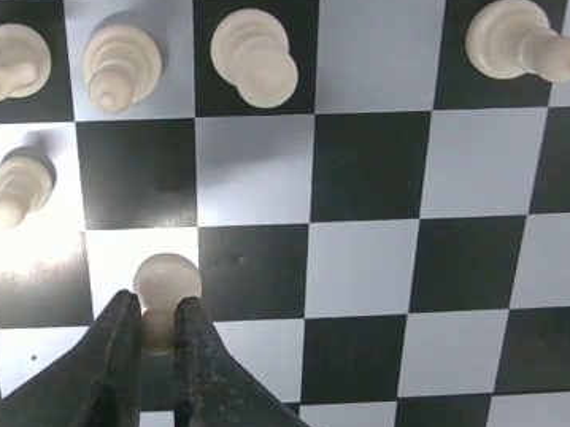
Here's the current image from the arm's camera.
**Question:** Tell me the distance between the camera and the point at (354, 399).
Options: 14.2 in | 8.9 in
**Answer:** 8.9 in

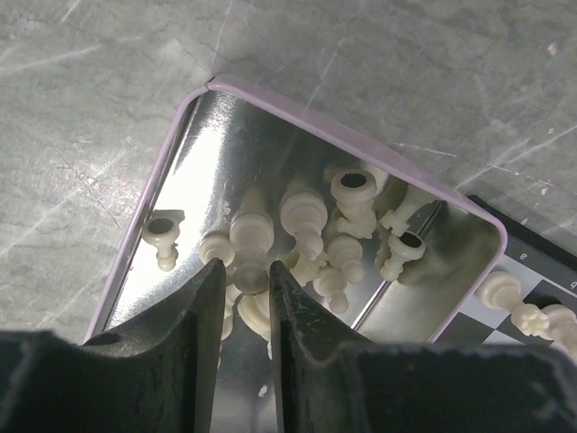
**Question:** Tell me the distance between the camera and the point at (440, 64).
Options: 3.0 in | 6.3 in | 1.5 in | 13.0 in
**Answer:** 6.3 in

